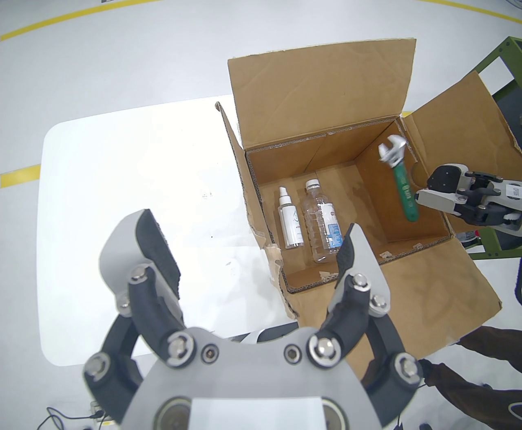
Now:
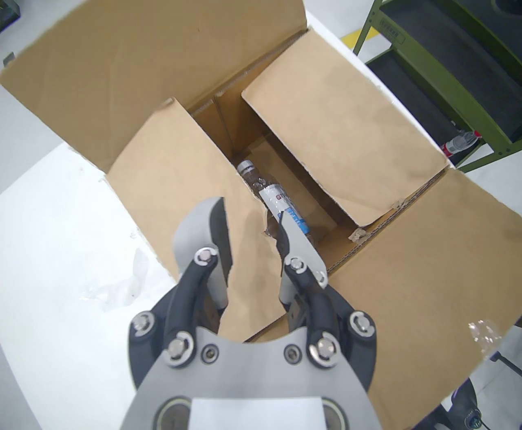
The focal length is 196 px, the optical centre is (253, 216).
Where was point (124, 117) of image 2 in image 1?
[276, 122]
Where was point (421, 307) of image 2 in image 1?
[415, 305]
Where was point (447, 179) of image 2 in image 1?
[450, 243]
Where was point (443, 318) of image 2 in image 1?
[426, 315]
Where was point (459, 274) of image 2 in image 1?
[442, 296]
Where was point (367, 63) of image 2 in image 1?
hidden
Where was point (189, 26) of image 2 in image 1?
[340, 90]
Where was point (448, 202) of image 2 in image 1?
[446, 256]
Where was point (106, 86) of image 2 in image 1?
[280, 100]
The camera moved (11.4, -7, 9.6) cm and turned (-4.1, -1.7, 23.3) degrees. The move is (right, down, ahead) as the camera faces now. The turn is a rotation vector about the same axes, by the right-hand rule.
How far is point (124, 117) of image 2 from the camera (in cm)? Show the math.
Match in image 1: (276, 122)
Lens distortion: too large to triangulate
Depth by eye ≈ 19.7 cm
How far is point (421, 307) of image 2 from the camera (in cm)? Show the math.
Match in image 1: (415, 305)
Lens distortion: too large to triangulate
Depth by eye ≈ 15.1 cm
